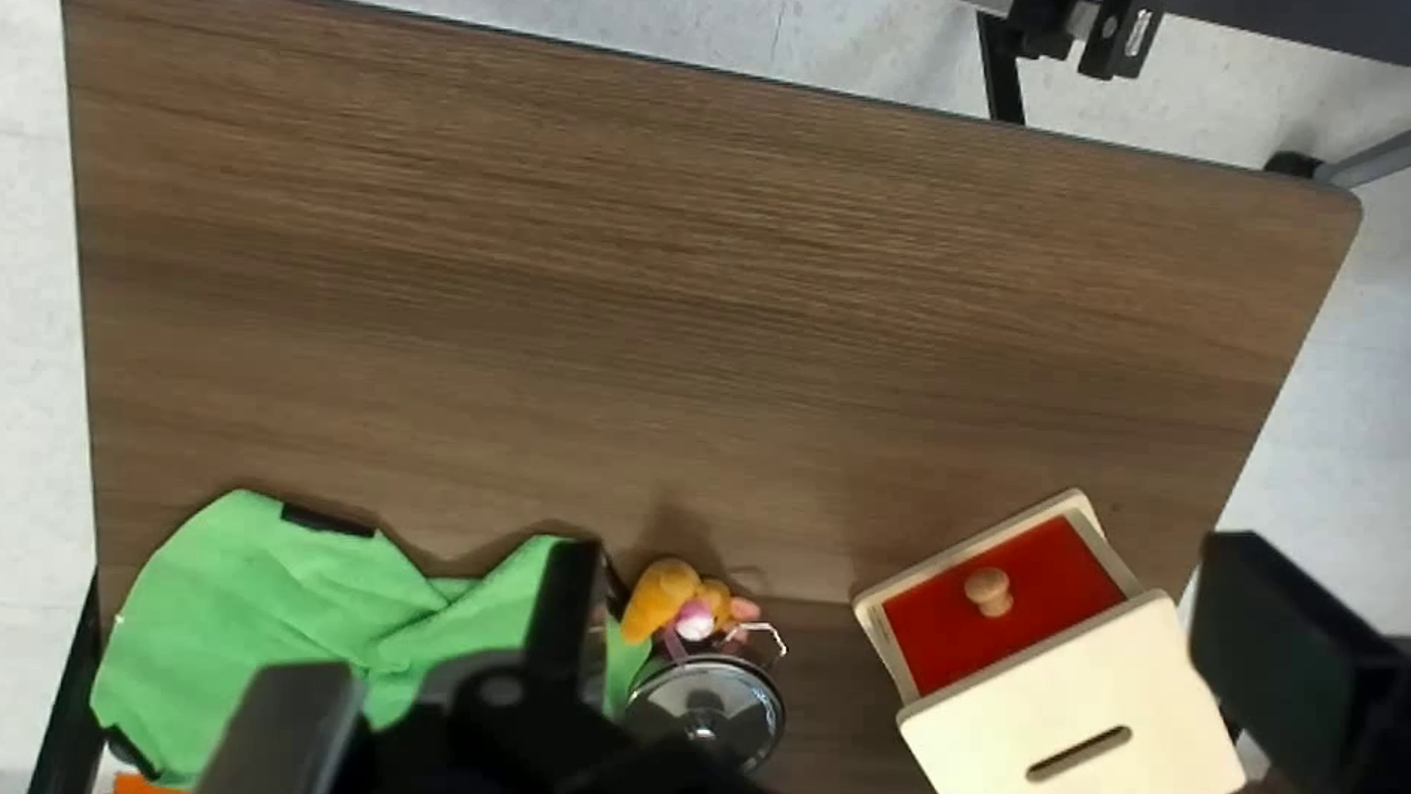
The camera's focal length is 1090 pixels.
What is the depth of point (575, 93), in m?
0.504
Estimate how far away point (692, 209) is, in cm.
53.5
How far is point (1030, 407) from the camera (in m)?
0.599
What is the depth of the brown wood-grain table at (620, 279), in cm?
55.1
